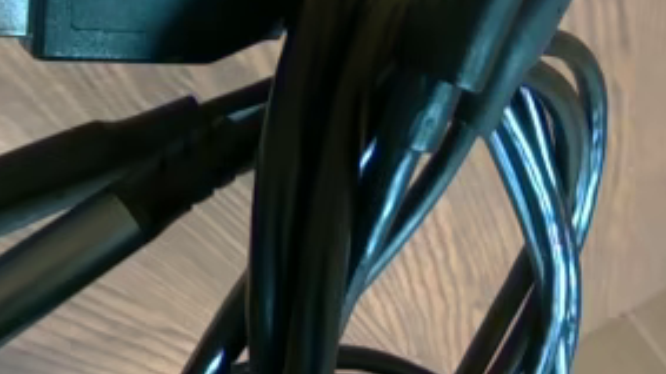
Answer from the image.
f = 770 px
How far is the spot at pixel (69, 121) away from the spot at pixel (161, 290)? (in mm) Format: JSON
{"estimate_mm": 140}
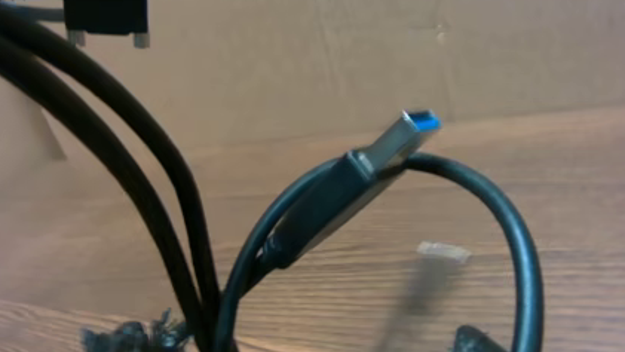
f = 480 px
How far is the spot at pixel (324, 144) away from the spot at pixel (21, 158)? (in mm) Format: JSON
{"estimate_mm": 728}
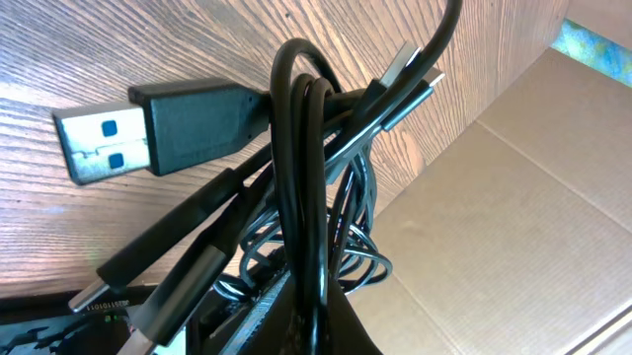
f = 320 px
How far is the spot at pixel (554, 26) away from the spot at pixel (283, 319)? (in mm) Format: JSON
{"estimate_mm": 789}
